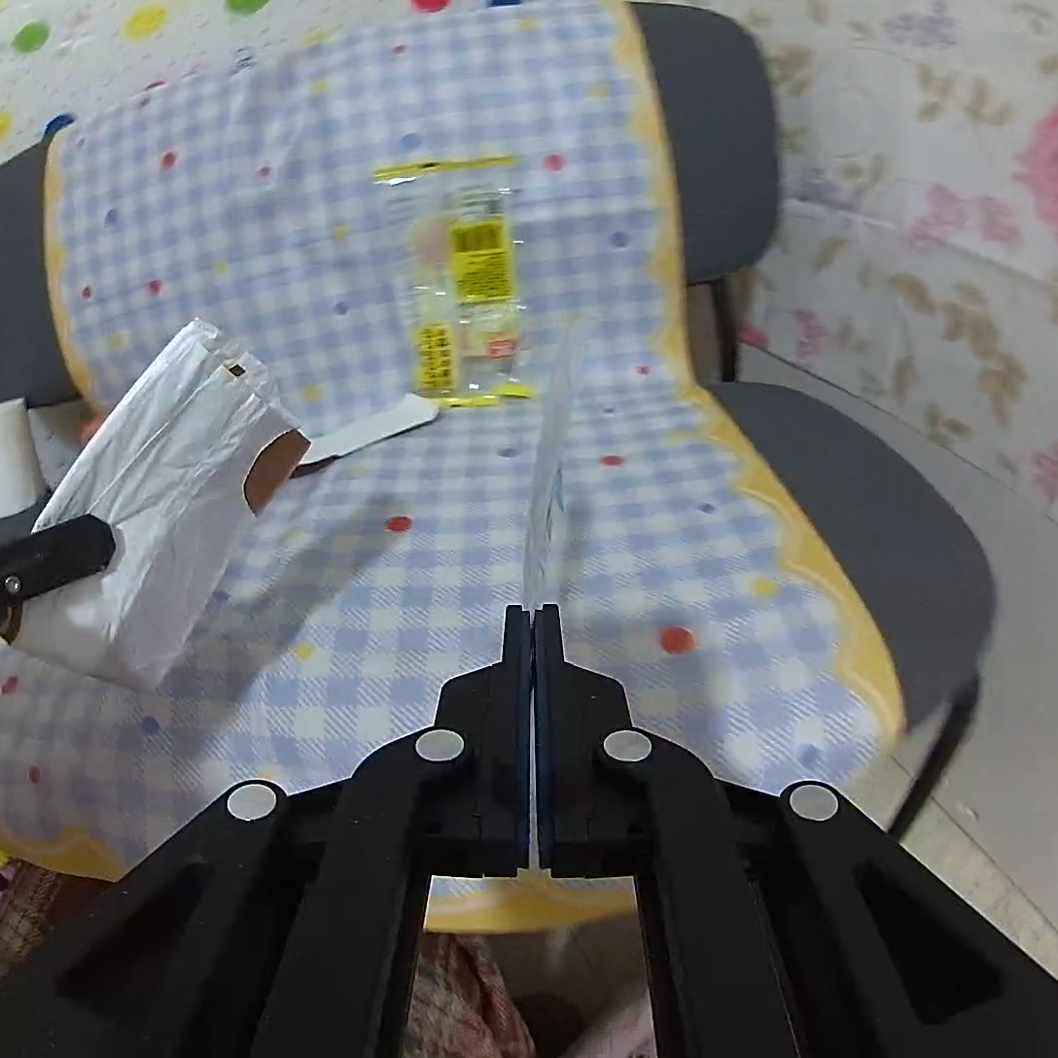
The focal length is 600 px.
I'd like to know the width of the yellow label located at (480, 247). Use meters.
0.050 m
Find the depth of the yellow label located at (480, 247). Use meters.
0.464 m
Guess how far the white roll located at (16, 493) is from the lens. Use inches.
17.1 in
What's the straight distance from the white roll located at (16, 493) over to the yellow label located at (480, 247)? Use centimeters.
51.4 cm
